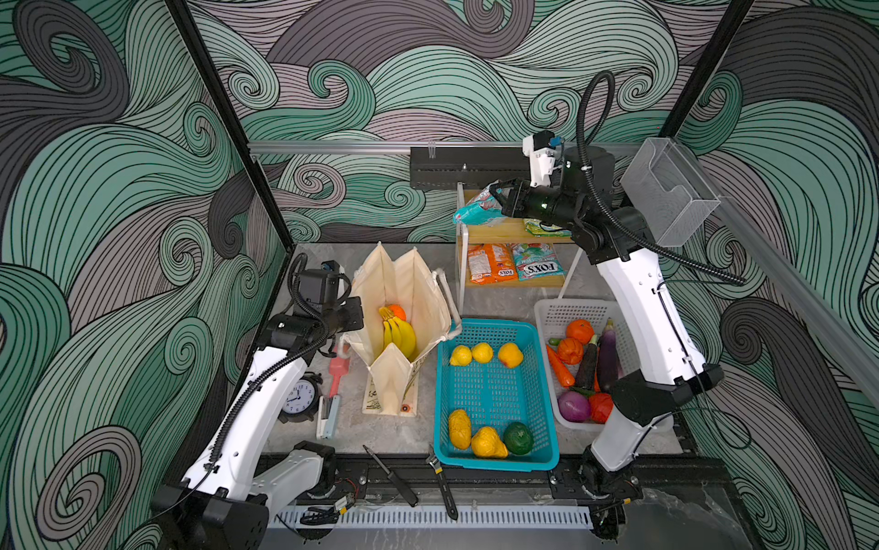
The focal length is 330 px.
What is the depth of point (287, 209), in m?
1.160
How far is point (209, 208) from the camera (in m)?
0.840
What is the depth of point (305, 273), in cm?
55.4
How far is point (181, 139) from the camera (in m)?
0.748
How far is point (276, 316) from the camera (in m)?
0.519
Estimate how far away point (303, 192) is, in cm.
111.3
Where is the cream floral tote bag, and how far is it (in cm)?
(408, 306), 104.3 cm
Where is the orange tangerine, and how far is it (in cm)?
(397, 310), 98.2 cm
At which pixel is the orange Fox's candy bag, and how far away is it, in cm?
(487, 263), 93.3 cm
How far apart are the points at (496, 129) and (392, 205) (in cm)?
42.4
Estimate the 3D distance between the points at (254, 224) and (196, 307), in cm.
34.4
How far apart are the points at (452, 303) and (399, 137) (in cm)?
50.3
